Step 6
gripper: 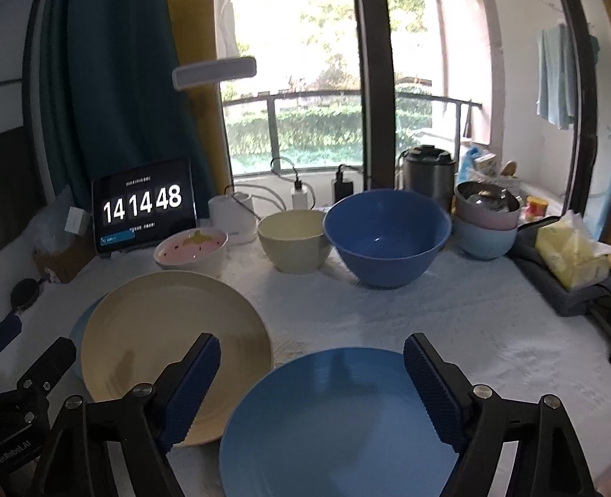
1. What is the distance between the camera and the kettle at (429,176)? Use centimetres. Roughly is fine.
35 centimetres
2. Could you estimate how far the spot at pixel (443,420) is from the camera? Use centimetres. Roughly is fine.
6 centimetres
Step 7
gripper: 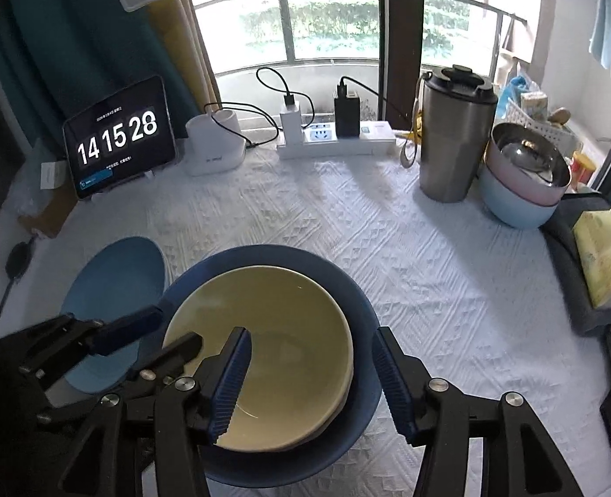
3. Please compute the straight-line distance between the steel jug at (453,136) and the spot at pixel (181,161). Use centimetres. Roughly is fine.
44 centimetres
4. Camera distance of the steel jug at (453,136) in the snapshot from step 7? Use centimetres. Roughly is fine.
25 centimetres
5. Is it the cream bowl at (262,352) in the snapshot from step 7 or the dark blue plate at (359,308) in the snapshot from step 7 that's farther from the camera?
The cream bowl
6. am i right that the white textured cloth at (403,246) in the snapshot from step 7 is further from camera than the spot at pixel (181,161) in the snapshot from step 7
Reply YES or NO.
NO
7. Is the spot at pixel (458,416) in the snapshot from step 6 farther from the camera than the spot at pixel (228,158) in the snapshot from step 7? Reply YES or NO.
NO
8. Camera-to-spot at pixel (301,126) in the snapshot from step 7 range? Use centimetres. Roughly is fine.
37 centimetres
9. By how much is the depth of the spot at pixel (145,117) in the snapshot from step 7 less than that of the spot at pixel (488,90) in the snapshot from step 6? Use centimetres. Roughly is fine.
115 centimetres
